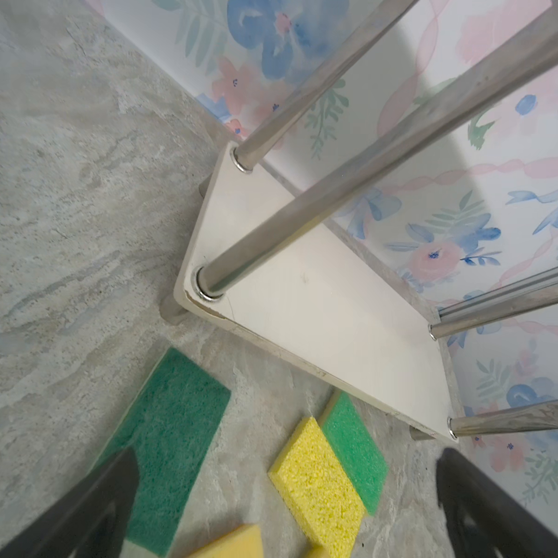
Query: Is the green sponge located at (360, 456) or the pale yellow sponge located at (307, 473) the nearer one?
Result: the pale yellow sponge
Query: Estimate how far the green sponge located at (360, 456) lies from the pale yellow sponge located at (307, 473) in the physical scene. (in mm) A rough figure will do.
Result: It's about 93 mm.
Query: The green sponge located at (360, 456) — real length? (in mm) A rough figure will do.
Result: Somewhere around 124 mm.
